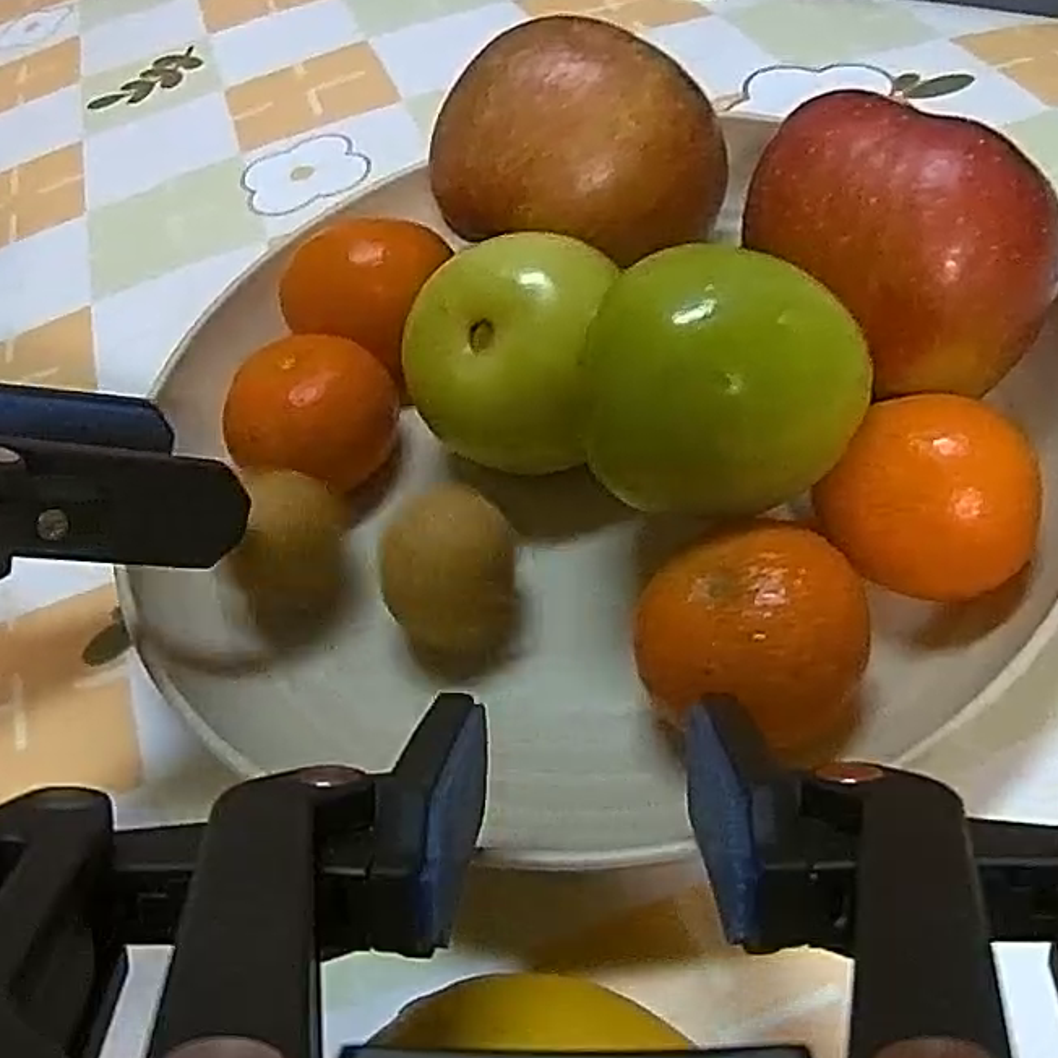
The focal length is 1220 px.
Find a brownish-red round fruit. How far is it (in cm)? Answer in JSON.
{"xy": [570, 125], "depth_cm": 24.4}
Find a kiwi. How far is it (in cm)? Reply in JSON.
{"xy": [443, 557], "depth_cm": 20.7}
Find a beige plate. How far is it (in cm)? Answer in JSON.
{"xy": [580, 761], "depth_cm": 20.0}
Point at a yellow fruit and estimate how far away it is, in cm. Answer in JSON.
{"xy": [507, 1011], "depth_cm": 13.1}
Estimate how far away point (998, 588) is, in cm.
19.5
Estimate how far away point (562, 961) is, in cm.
17.9
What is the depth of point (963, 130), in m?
0.207
